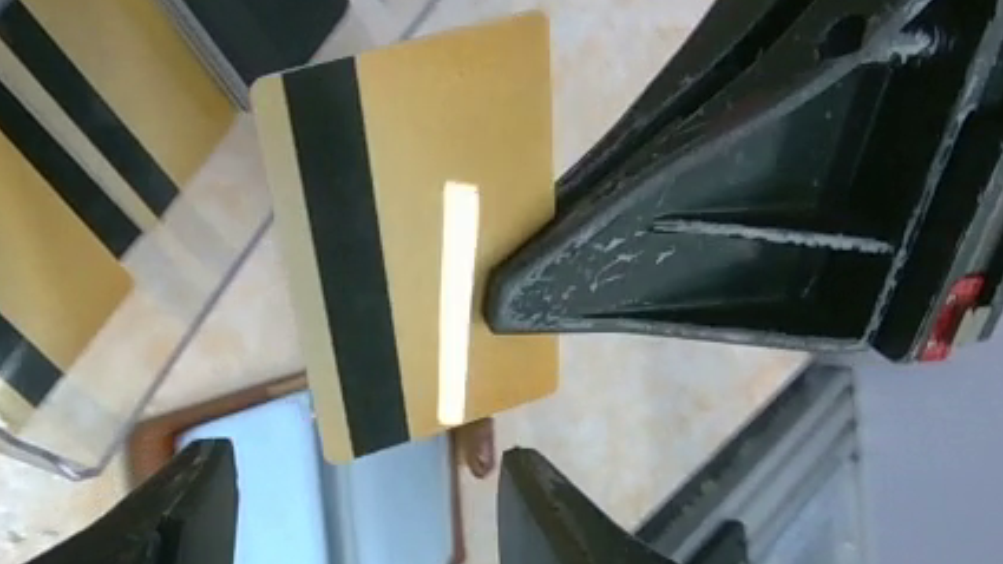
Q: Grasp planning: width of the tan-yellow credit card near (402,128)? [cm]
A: 5.2
